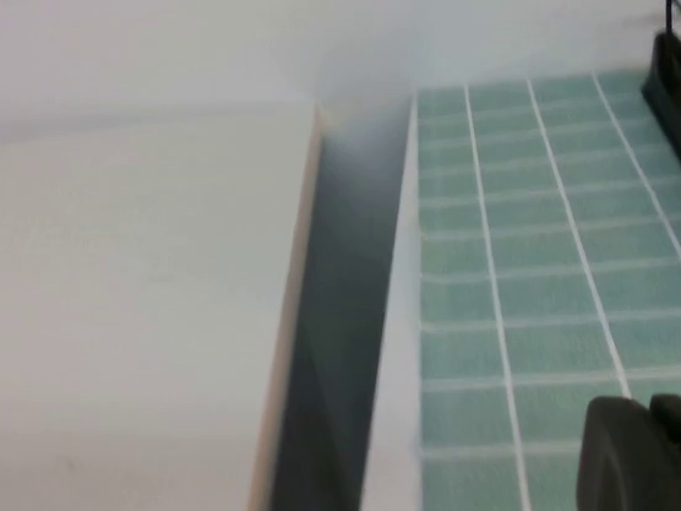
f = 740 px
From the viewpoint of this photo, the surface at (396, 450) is 0.322 metres away.
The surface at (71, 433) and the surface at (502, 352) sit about 0.214 metres from each other.
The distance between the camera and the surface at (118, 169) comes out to 0.608 metres.
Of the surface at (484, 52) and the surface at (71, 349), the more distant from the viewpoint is the surface at (484, 52).
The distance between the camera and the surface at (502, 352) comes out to 0.360 metres.
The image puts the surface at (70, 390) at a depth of 0.395 metres.
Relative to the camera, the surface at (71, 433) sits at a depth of 0.369 metres.
